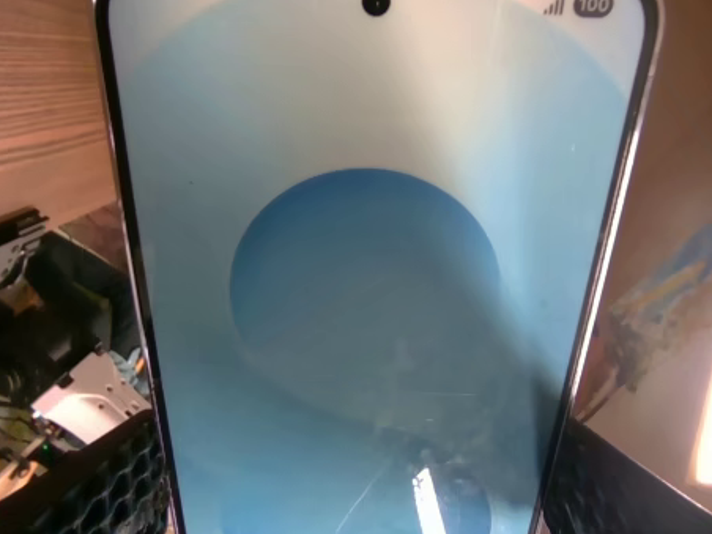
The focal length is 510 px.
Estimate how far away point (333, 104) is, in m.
0.07
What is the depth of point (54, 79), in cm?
45.2
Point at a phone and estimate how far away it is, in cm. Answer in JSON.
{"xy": [377, 122], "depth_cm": 6.6}
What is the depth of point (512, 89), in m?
0.06
